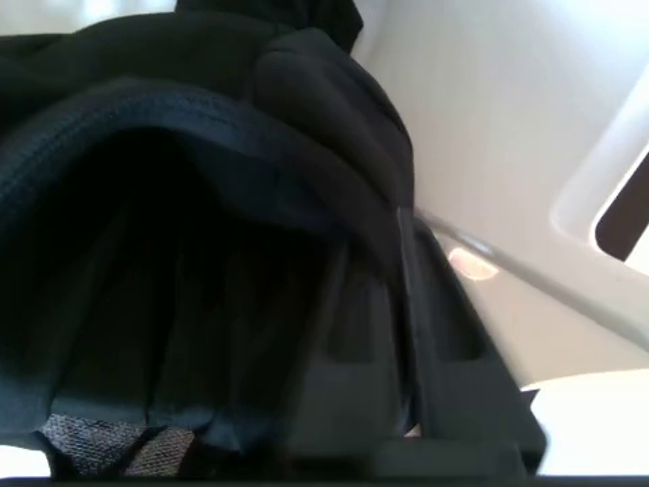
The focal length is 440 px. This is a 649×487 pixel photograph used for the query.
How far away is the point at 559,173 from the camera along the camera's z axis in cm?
23.2

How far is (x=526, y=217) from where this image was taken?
232 mm

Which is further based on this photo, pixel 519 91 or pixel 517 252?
pixel 519 91

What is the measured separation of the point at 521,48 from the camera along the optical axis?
267mm

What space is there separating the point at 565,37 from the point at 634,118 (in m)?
0.067

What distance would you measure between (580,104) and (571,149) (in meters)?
0.028

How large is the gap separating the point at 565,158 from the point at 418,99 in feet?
0.408

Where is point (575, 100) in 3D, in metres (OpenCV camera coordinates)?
(0.142, -0.081, 0.237)

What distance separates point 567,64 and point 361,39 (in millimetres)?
183

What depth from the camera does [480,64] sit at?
288mm

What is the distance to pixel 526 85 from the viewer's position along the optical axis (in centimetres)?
26.0

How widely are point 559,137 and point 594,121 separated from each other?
19 mm

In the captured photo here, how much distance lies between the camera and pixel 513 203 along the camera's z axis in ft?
0.796

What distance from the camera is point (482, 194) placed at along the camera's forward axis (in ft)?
0.831

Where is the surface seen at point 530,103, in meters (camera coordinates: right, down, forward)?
(0.124, -0.084, 0.255)

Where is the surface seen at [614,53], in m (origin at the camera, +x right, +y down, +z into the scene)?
(0.158, -0.103, 0.226)

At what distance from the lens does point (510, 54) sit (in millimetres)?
272

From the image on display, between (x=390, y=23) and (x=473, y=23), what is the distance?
0.287 ft

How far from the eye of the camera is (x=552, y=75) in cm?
25.0
